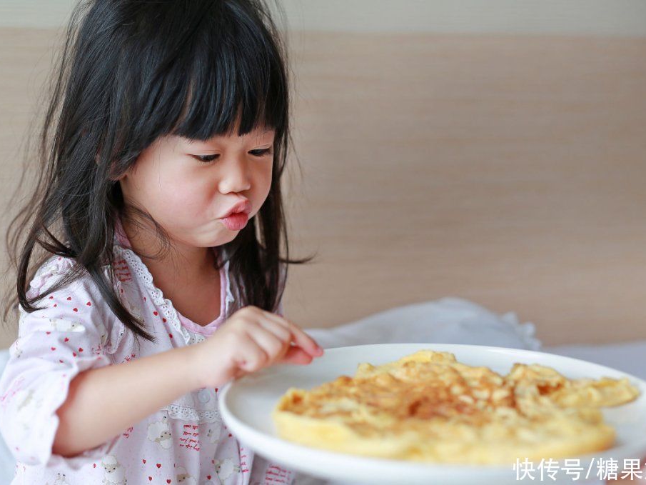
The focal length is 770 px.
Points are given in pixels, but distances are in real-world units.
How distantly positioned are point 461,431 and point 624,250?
1524mm

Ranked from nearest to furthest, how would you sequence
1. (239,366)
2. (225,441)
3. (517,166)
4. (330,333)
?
(239,366) < (225,441) < (330,333) < (517,166)

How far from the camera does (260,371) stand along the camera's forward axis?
0.78 m

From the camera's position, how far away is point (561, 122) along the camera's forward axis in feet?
6.11

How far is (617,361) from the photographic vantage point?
1609mm

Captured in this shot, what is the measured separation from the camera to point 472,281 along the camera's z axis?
1857mm

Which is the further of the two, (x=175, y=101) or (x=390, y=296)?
(x=390, y=296)

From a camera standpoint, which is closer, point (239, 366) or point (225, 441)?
point (239, 366)

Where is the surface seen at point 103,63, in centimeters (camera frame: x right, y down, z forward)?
(-28, -23, 97)

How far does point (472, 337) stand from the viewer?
1.45 metres

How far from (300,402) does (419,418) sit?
109 mm

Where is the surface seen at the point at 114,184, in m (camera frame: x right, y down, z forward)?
(-0.29, -0.08, 1.06)

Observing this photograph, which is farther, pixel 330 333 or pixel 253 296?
pixel 330 333

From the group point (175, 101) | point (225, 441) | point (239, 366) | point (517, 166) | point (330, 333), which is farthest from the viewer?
point (517, 166)

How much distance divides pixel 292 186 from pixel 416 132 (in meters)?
0.32

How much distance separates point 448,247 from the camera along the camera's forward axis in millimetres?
1832

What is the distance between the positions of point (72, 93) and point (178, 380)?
47cm

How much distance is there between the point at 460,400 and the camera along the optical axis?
2.26 feet

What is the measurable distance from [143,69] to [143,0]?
0.10 m

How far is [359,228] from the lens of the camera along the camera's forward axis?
1750 mm

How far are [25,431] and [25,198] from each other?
2.69 ft

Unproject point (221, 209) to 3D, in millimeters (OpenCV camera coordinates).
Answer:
(-125, -40, 943)

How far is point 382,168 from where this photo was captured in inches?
68.6
